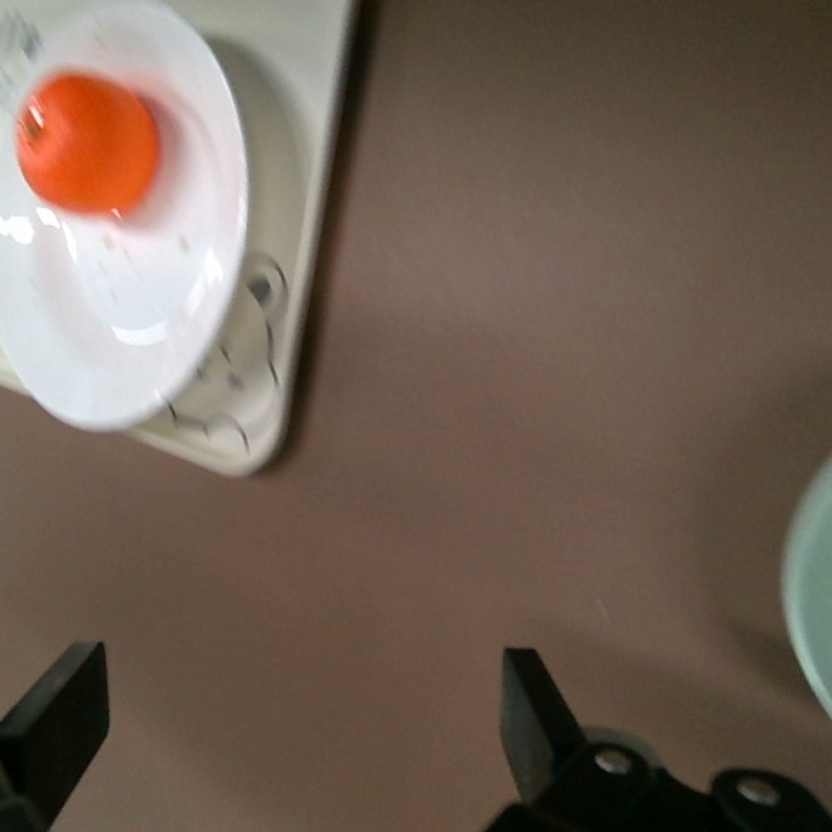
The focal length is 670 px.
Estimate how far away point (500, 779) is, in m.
0.29
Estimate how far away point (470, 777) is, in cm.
29.7
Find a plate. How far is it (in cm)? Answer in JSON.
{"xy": [125, 330], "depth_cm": 40.4}
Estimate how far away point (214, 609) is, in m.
0.38
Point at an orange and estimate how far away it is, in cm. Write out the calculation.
Pixel: (87, 143)
Edge pixels: (60, 209), (117, 83)
Span in pixels = √((117 − 60)² + (209 − 83)²) = 138 px
Real span ≈ 7.3 cm
Depth = focal length × real span / span in pixels = 670 × 7.3 / 138 = 35.4 cm
